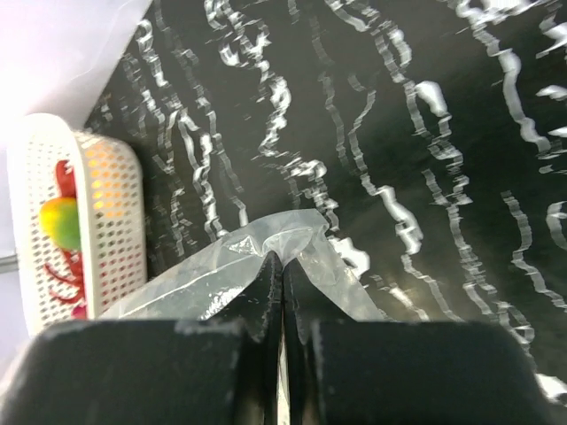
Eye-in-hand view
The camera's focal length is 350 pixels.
Operator: Where along the depth axis is point <88, 256>, counting from the camera?
1: 37.5 cm
2: 56.8 cm
Robot: 1
Operator: Compute the depth of point <140, 158> in camera coordinates.
1: 83.7 cm
2: 23.9 cm
3: 12.7 cm
4: 44.7 cm
Robot: 4
Operator: Give me the difference in range between point <60, 261> and point <86, 386>, the first being farther.
1: 26.9 cm
2: 52.7 cm
Robot: 2
Operator: How far off is point <532, 81> from whoever took this picture?
1: 12.4 cm
2: 29.5 cm
3: 8.1 cm
4: 19.1 cm
Robot: 4
Operator: How far are point <532, 81> and point <66, 243> from each other?
1: 95.1 cm
2: 25.0 cm
3: 48.7 cm
Robot: 3
Operator: What's the spatial distance between point <119, 201> and point <140, 158>?
1: 28.6 cm
2: 3.4 cm
3: 6.9 cm
4: 14.1 cm
Robot: 3
